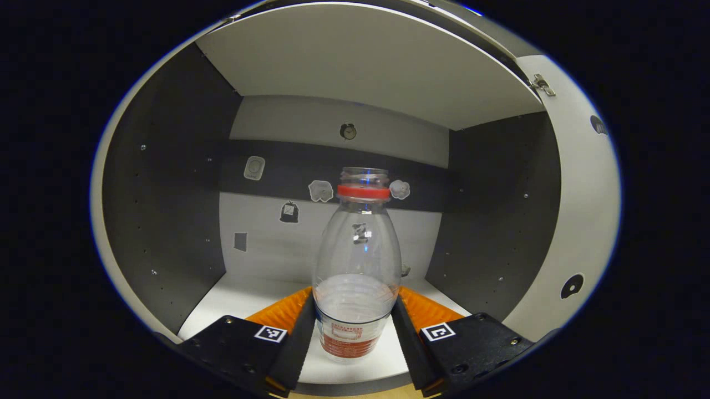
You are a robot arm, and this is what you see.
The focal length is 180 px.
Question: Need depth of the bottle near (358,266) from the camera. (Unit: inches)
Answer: 3.7

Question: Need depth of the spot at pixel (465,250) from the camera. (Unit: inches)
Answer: 11.9

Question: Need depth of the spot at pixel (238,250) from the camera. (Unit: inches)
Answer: 12.2

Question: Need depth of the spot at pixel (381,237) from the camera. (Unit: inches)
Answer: 3.8

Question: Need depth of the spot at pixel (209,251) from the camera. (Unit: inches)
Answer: 9.6

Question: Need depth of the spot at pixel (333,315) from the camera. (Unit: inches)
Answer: 3.7

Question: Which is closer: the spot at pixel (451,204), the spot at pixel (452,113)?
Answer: spot at pixel (452,113)

